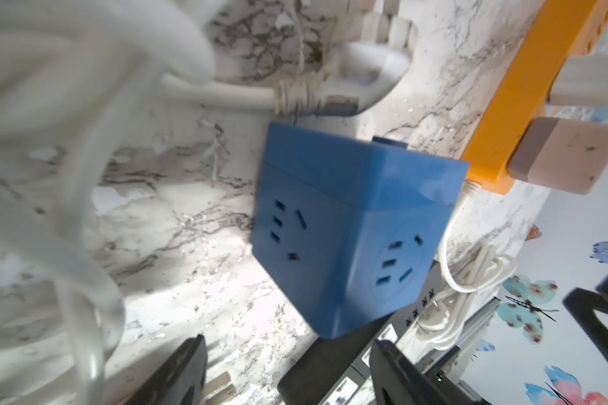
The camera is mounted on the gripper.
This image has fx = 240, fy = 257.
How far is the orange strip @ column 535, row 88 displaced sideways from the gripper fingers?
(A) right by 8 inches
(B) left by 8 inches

(A) right by 8 inches

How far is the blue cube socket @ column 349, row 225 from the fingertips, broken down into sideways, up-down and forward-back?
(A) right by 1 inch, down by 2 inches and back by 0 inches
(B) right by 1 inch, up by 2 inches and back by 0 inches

(B) right by 1 inch, up by 2 inches and back by 0 inches

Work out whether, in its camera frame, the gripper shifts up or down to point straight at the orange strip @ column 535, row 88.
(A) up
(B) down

(A) up

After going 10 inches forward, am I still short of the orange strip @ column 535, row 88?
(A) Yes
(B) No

(B) No

